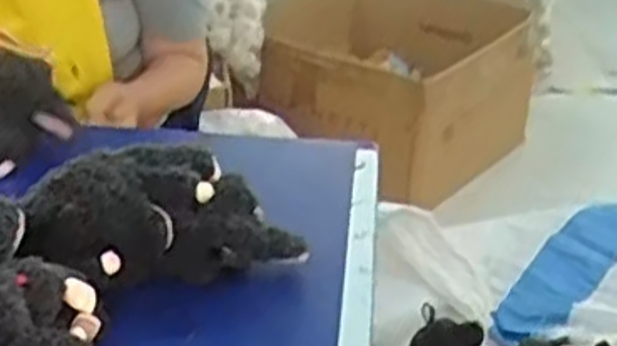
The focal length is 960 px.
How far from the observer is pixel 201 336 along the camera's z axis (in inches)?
22.59

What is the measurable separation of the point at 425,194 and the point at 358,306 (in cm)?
125.1

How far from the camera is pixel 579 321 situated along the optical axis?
4.801 ft

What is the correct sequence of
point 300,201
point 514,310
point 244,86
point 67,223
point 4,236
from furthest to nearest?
point 244,86 > point 514,310 > point 300,201 > point 67,223 > point 4,236

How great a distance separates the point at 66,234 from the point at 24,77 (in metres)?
0.236

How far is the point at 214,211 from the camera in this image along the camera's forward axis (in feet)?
2.011

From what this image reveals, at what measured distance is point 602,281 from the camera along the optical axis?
149.6cm

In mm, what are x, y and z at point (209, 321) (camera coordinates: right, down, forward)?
(-61, 91, 588)

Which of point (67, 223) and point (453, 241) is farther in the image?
point (453, 241)

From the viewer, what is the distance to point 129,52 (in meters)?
1.199

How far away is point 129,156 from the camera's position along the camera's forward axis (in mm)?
611

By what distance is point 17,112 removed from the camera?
768mm

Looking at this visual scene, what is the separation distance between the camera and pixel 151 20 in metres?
1.191

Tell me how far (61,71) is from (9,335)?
681 mm

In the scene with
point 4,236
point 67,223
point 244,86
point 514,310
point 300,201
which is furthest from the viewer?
point 244,86

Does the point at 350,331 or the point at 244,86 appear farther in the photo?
the point at 244,86

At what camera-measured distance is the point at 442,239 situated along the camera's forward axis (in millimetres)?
1486

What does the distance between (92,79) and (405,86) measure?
65.2 centimetres

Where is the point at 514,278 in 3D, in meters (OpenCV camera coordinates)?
(0.319, 0.163, 1.487)

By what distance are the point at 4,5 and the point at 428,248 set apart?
0.738 meters

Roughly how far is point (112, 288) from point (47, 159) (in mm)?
219

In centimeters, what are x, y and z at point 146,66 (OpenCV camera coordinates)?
(-20.5, -13.5, 122.6)

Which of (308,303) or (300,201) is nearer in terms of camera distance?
(308,303)
